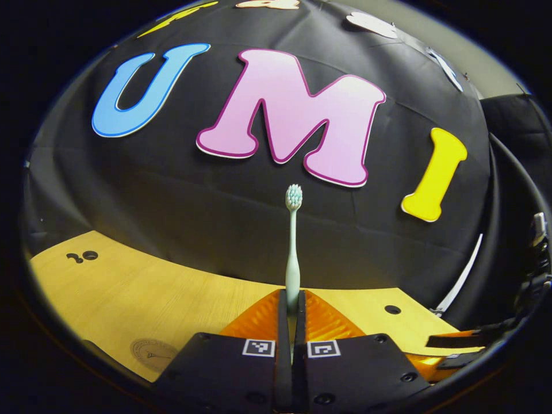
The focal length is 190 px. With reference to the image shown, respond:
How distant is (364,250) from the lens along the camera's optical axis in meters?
0.41

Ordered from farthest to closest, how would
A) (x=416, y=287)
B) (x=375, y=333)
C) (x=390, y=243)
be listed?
(x=416, y=287), (x=390, y=243), (x=375, y=333)

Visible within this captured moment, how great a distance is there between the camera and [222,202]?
367 millimetres

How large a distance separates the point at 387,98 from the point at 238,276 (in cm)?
65.1

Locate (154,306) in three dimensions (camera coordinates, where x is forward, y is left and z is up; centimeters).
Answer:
(25.2, 24.8, -21.6)

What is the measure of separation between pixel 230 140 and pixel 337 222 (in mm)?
298

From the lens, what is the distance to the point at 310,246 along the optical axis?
16.12 inches

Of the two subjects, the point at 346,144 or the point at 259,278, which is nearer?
the point at 346,144

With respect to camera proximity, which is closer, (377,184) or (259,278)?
(377,184)

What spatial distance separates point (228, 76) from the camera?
0.28 meters

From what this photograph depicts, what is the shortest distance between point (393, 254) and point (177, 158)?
594 mm

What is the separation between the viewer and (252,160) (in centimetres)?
34.2

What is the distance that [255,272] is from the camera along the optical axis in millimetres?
440

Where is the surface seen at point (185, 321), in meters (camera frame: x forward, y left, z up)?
(0.247, 0.175, -0.235)

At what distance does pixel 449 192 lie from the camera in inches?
14.58

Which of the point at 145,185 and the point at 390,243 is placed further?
the point at 390,243

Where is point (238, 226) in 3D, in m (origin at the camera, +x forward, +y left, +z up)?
(0.389, 0.082, -0.048)

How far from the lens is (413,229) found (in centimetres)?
40.0

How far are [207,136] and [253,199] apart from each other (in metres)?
0.17

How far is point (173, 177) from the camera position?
0.34 metres

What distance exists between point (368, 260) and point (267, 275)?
26.9 centimetres

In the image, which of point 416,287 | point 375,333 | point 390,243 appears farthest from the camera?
point 416,287

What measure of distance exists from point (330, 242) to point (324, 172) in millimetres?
185
